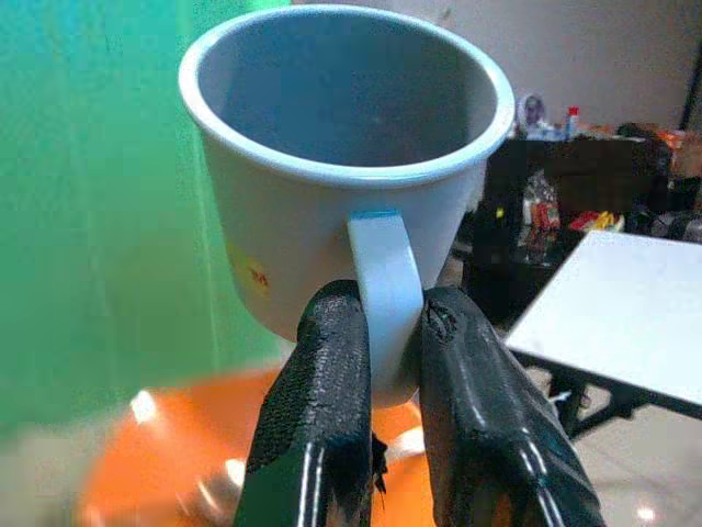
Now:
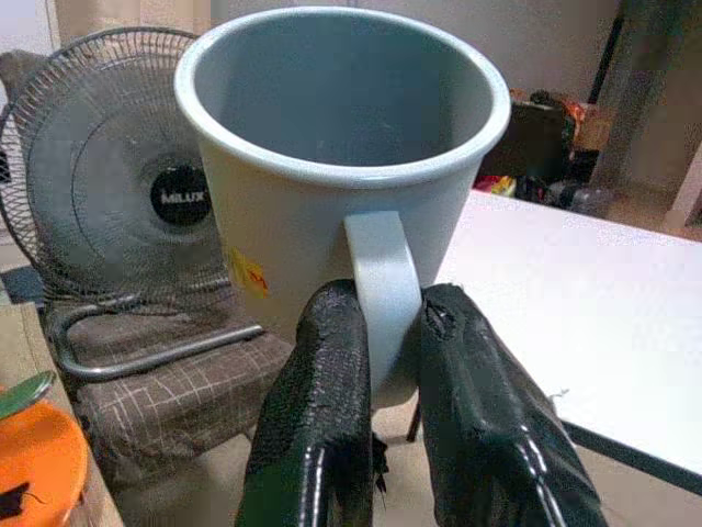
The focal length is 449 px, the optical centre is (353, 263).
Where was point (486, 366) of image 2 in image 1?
on the gripper
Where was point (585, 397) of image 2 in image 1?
out of view
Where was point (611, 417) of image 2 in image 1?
out of view
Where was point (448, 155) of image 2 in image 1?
on the gripper
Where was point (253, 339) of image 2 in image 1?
hidden
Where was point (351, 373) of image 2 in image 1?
on the gripper
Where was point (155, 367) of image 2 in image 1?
hidden
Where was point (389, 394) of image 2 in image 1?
on the gripper
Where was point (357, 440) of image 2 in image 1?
on the gripper
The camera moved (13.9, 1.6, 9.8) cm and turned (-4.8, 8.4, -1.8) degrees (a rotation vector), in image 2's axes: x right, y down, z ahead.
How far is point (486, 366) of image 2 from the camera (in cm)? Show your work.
Same point in image 1: it moves with the camera, so can't triangulate
Depth by eye ≈ 6.6 cm
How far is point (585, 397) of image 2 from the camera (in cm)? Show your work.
Same point in image 1: out of view, so can't triangulate
Depth by eye ≈ 35.6 cm
